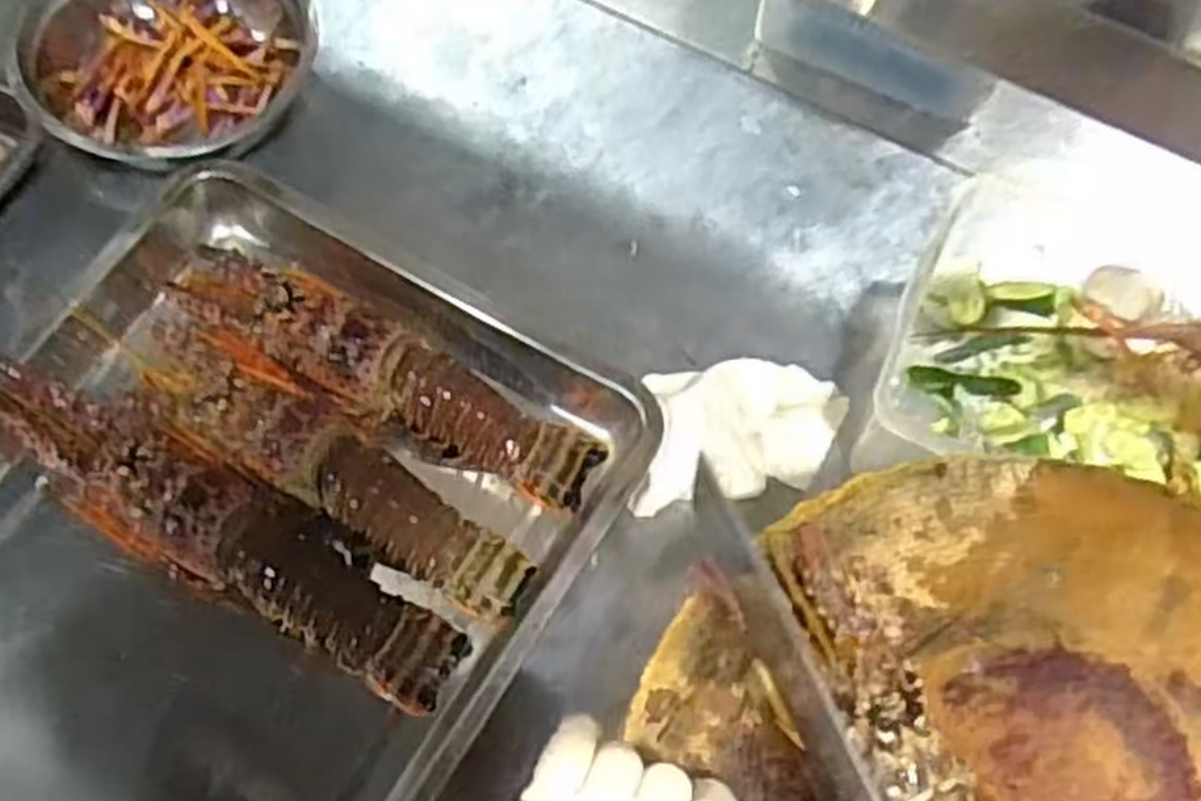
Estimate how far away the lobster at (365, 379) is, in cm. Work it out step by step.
Edges: (189, 259), (582, 490)
Physical size ~ 30.4 cm
Apparent size = sqrt((582 - 189)**2 + (490 - 259)**2) = 456 px
Focal length ~ 1040 px
Distance from the camera = focal length * physical size / apparent size = 1040 * 30.4 / 456 = 69.3 cm
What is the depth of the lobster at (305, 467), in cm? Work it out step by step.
Edges: (129, 336), (519, 595)
Physical size ~ 30.3 cm
Apparent size = sqrt((519 - 129)**2 + (595 - 336)**2) = 468 px
Distance from the camera = focal length * physical size / apparent size = 1040 * 30.3 / 468 = 67.3 cm
